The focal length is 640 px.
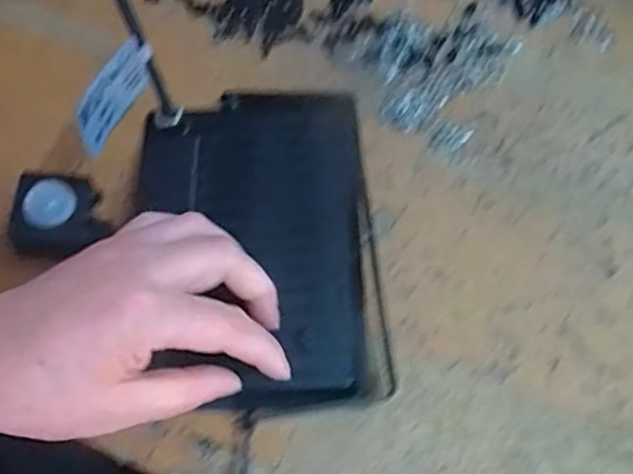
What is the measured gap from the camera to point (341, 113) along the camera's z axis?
0.378 m

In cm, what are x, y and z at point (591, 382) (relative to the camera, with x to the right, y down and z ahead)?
(14.5, 7.7, 33.7)

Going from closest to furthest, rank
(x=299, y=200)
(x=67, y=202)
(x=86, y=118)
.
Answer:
(x=86, y=118) → (x=67, y=202) → (x=299, y=200)

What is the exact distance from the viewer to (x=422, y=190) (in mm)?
385

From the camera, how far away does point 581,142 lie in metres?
0.398

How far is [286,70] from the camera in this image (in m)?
0.422

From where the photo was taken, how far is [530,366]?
340mm

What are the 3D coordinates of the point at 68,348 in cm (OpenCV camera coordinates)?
(-9.5, 4.3, 24.6)

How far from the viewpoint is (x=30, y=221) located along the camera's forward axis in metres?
0.314

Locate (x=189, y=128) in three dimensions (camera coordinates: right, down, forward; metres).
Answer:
(-0.075, -0.064, 0.375)

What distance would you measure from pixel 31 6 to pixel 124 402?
309mm

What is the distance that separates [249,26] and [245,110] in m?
0.087

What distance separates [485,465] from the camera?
321 mm

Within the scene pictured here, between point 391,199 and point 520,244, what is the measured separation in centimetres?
7.9

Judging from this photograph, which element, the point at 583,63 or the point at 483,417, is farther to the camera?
the point at 583,63

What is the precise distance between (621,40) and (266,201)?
275 millimetres

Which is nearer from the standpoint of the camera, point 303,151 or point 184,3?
point 303,151

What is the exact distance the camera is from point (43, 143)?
39.7 cm

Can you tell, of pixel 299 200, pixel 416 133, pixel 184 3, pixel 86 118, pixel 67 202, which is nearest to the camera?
pixel 86 118

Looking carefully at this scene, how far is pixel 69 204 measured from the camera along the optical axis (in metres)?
0.319

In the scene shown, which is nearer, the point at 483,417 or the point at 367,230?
the point at 483,417

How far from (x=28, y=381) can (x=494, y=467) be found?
0.729 feet

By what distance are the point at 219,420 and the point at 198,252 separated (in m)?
0.099
